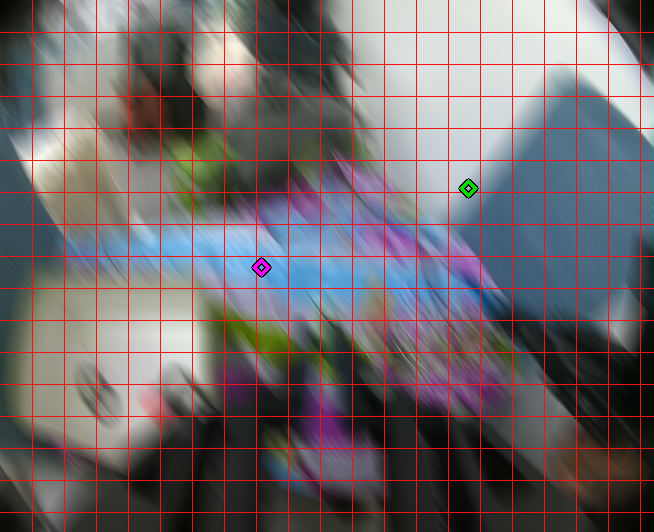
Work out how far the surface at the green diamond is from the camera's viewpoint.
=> Roughly 49.7 cm.
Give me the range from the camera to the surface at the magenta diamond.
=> Roughly 33.4 cm.
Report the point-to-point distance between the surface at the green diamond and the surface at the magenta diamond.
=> Roughly 49.1 cm.
